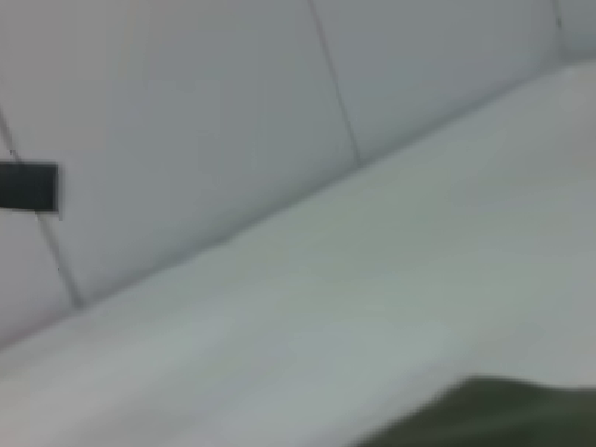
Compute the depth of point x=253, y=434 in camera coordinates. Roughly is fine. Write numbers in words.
Four hundred seventy-one millimetres
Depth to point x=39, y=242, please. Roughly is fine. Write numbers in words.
Eight hundred sixty millimetres
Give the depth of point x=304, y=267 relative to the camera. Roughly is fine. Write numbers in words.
Seven hundred forty millimetres
